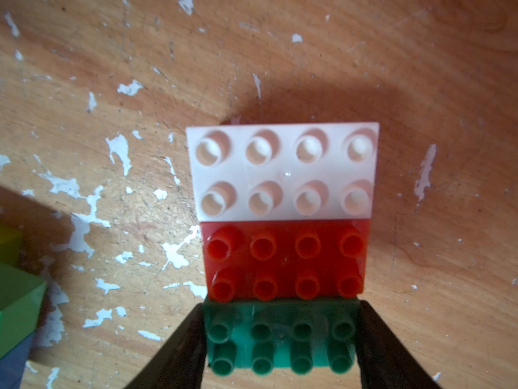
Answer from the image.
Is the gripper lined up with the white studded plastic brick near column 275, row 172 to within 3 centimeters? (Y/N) N
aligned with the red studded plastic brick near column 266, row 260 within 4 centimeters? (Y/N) Y
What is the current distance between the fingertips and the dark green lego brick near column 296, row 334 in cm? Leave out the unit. 1.1
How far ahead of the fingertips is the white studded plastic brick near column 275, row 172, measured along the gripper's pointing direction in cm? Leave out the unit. 0.8
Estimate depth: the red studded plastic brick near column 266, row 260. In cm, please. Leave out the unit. 8.3
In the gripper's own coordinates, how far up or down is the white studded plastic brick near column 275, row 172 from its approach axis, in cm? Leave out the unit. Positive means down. -5.9
